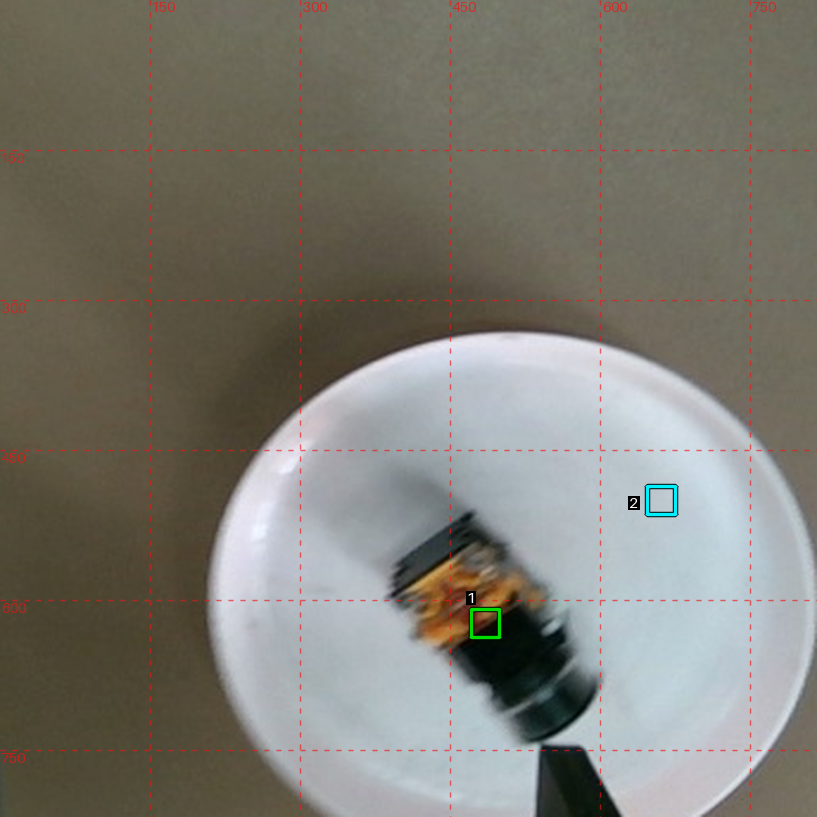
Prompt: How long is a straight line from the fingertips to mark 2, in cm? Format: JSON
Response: {"result_cm": 16.7}

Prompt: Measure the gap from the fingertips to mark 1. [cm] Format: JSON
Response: {"result_cm": 12.3}

